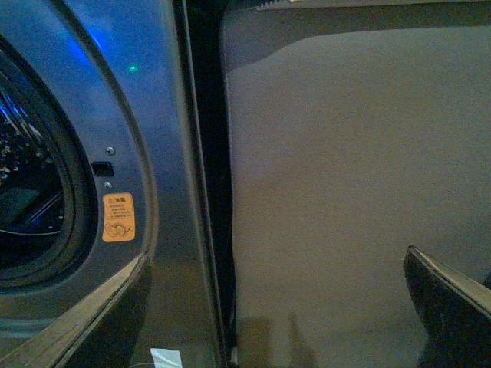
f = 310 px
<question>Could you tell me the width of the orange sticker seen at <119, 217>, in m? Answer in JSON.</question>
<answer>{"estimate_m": 0.035}</answer>
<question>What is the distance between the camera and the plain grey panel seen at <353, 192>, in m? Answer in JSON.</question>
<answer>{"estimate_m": 0.298}</answer>
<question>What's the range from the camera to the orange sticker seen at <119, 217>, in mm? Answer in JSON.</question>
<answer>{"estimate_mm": 315}</answer>
